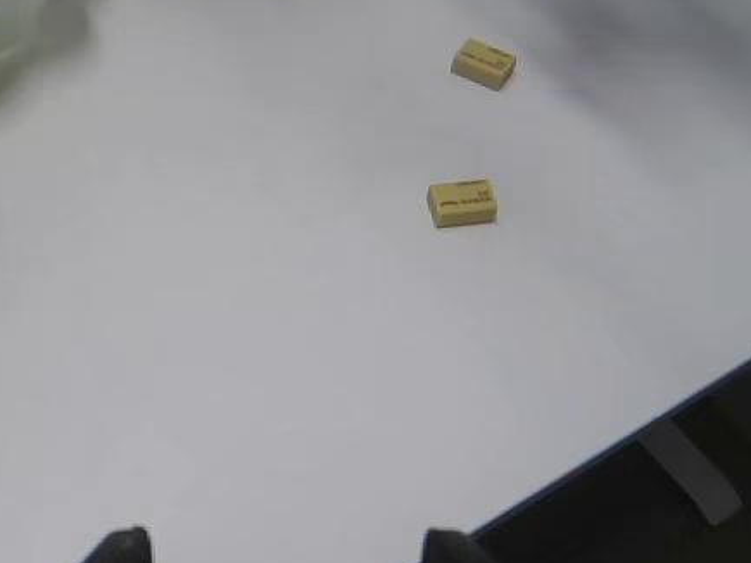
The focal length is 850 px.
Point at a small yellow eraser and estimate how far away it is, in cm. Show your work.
Pixel: (484, 64)
Edges: (457, 53), (510, 75)
Span in the image = sqrt((510 - 457)**2 + (75 - 53)**2) = 57 px
Actual span ~ 3.4 cm
Distance from the camera = focal length * actual span / span in the image = 850 * 3.4 / 57 = 50.7 cm
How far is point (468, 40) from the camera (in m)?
0.510
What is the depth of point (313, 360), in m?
0.400
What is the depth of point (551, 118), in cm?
49.0
